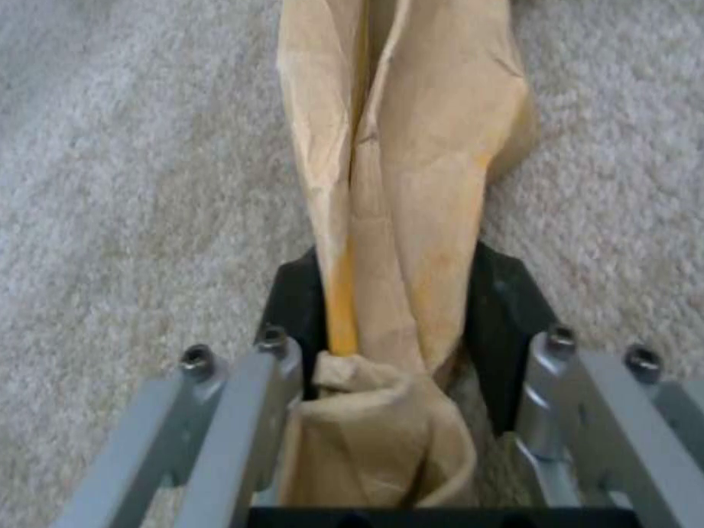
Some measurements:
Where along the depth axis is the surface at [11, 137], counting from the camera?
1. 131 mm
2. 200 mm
2

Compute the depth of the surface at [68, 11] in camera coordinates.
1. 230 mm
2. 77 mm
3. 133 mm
1

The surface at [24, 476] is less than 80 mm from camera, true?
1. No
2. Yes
1

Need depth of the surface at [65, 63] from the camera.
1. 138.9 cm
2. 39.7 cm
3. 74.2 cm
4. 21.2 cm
4

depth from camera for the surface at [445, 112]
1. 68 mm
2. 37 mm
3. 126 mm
3

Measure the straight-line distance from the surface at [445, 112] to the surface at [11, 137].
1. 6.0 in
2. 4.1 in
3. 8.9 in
3

